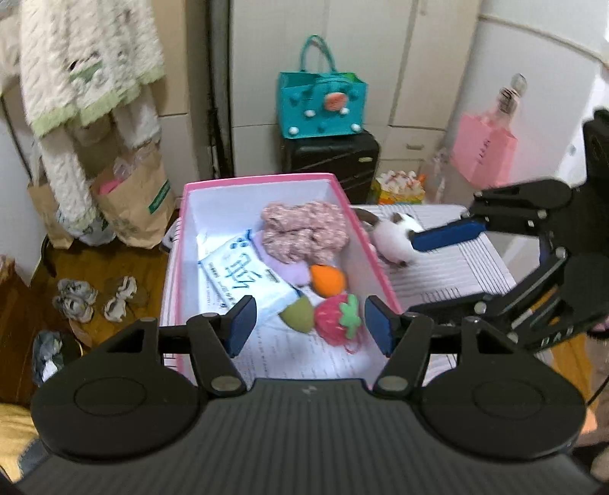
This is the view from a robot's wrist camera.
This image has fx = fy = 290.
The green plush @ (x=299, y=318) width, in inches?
approx. 1.5 inches
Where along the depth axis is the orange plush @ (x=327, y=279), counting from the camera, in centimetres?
approx. 35.6 centimetres
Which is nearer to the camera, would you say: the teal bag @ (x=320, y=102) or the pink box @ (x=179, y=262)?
the pink box
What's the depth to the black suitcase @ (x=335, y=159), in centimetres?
approx. 98.0 centimetres
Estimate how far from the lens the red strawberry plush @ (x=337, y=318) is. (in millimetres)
approx. 318 millimetres
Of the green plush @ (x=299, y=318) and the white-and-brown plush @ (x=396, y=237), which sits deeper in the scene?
the white-and-brown plush
